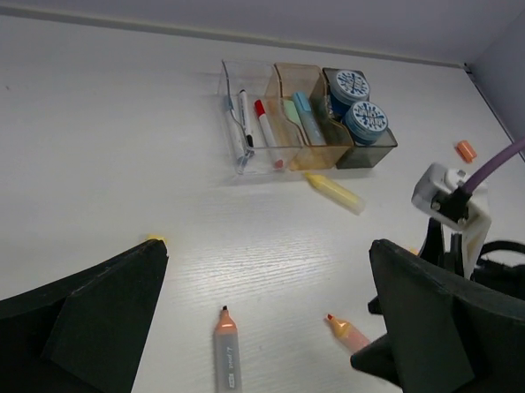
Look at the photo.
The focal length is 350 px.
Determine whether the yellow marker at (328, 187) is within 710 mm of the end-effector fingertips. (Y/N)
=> Y
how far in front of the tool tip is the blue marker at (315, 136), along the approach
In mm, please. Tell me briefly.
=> 347 mm forward.
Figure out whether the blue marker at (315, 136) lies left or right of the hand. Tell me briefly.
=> Looks like right.
